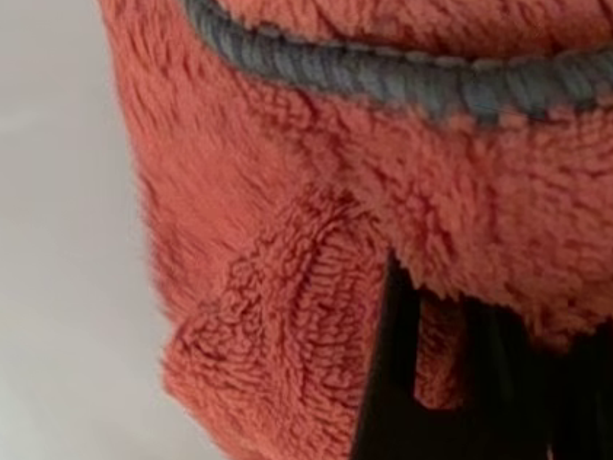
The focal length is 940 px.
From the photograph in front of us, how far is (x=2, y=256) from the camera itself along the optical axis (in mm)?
226

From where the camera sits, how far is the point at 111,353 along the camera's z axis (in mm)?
227

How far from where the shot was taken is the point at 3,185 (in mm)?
221

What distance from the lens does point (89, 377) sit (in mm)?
230

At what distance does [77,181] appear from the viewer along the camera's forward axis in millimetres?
218

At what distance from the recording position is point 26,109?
215 mm

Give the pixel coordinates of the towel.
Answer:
[510,3]

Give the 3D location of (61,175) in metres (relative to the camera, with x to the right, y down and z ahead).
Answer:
(-0.053, -0.013, 0.218)

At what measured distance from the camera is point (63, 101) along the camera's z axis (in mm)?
213

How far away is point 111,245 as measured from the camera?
22.0cm
